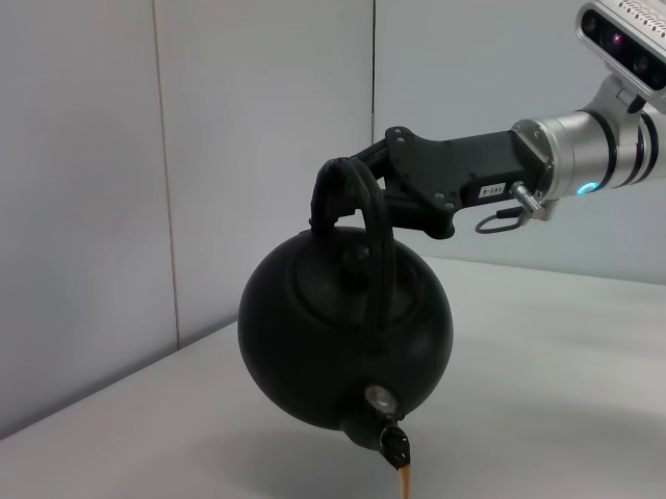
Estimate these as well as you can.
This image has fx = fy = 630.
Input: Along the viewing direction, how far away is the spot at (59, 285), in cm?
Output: Looking through the camera, the spot at (59, 285) is about 49.4 centimeters away.
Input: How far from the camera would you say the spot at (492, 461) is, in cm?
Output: The range from the camera to the spot at (492, 461) is 41.6 centimeters.
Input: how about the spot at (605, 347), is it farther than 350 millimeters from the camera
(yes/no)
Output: yes
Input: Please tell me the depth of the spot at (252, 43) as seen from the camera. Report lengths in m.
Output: The range from the camera to the spot at (252, 43) is 0.656 meters.
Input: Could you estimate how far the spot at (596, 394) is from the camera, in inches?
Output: The camera sees the spot at (596, 394) at a depth of 19.9 inches.
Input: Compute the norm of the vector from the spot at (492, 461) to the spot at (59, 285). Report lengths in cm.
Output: The distance of the spot at (492, 461) from the spot at (59, 285) is about 34.2 centimeters.
